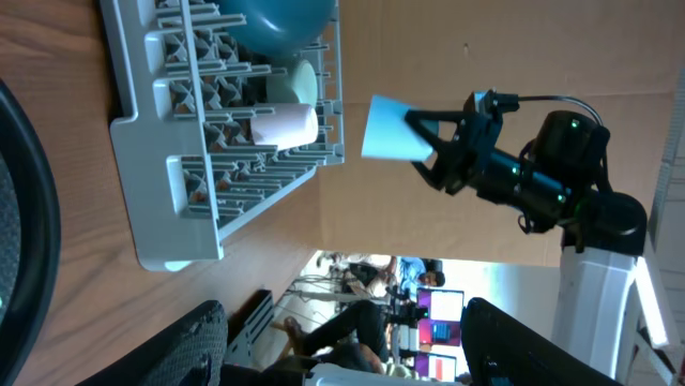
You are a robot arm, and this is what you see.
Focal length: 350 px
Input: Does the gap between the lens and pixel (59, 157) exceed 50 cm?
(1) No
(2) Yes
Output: 1
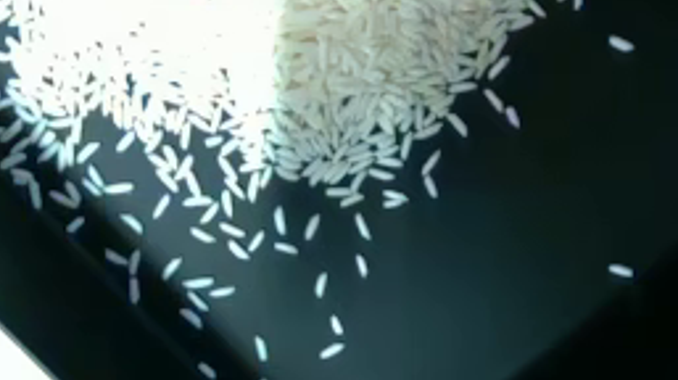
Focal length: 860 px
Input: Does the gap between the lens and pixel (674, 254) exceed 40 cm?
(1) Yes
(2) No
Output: 2
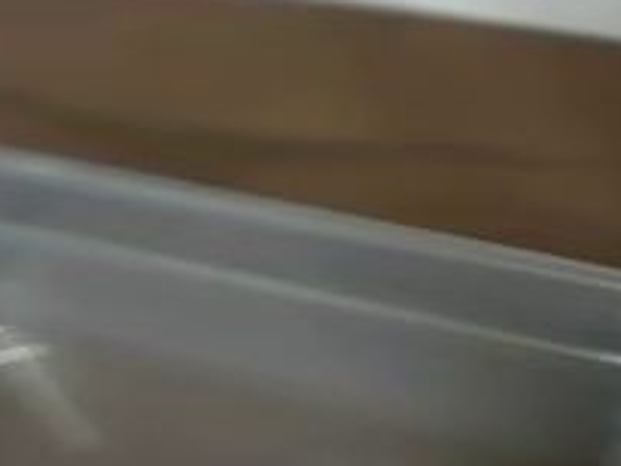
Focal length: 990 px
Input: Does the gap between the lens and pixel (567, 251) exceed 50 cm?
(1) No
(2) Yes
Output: 1
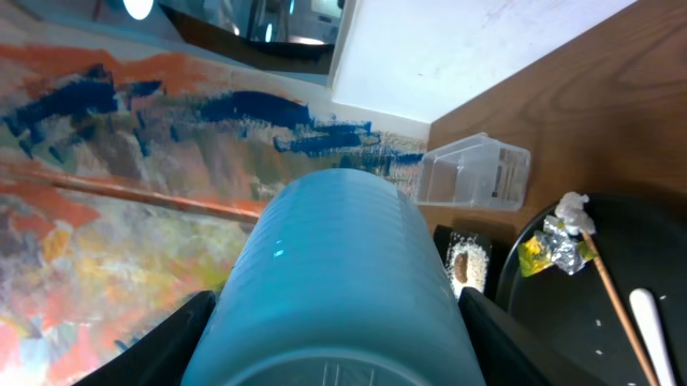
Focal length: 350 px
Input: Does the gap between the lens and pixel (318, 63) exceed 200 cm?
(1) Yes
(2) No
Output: 2
